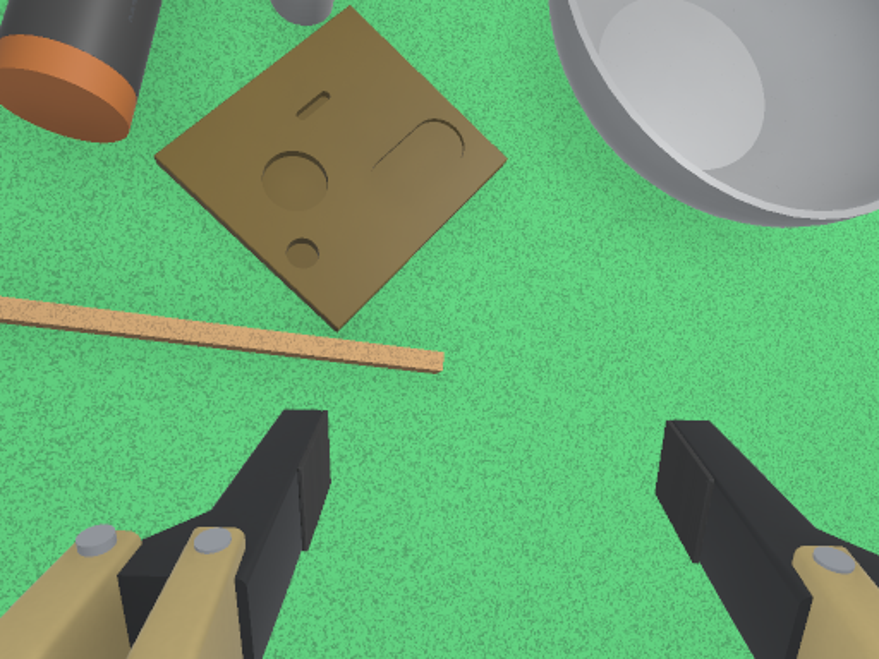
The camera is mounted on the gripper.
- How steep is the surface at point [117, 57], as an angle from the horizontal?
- 55°
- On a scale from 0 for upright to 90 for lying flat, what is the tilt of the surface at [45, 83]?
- 0°
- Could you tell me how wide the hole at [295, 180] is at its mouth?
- 3 cm
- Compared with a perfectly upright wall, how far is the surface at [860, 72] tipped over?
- 38°
